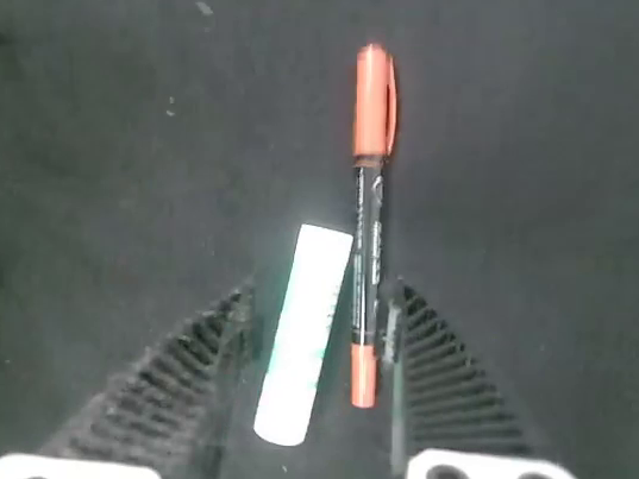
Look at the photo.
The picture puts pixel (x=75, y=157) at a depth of 20.5 centimetres.
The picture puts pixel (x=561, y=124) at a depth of 23.0 centimetres.
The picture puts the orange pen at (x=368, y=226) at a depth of 21.7 centimetres.
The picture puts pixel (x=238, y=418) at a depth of 21.7 centimetres.
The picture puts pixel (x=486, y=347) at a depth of 22.9 centimetres.
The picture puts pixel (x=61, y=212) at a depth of 20.5 centimetres.
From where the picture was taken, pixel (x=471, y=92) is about 22.5 centimetres away.
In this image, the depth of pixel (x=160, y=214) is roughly 21.0 centimetres.
